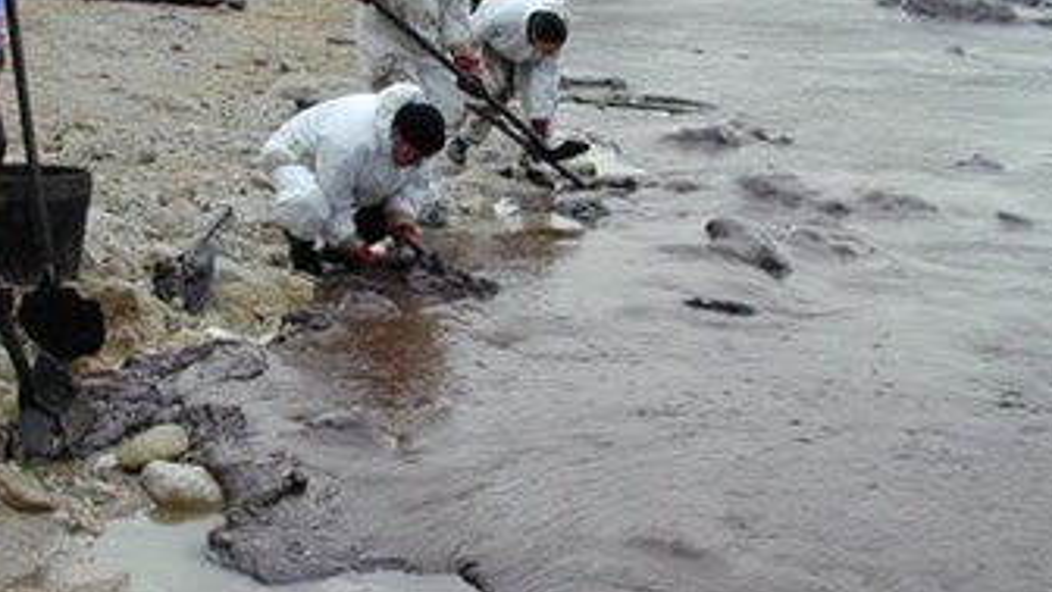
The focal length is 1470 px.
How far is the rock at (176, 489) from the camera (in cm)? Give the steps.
Endpoints: (140, 484), (222, 491)
True span ≈ 25.7 cm
Apparent span = √((222 − 140)² + (491 − 484)²) = 82 px
Distance from the camera = focal length × true span ÷ apparent span = 1470 × 25.7 ÷ 82 = 460.7 cm
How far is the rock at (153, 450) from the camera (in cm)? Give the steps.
Endpoints: (116, 459), (190, 434)
True span ≈ 25.6 cm
Apparent span = √((190 − 116)² + (459 − 434)²) = 78 px
Distance from the camera = focal length × true span ÷ apparent span = 1470 × 25.6 ÷ 78 = 482.5 cm
